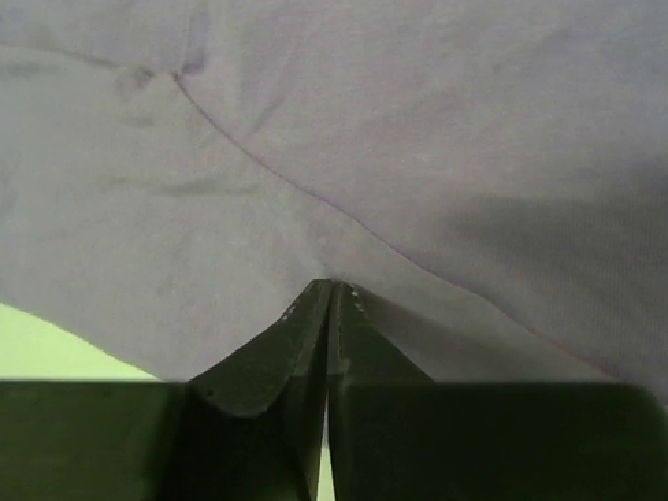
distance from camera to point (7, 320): 9 in
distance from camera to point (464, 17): 5 in
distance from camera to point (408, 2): 5 in
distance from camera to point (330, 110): 5 in
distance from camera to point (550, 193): 5 in
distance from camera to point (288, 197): 6 in
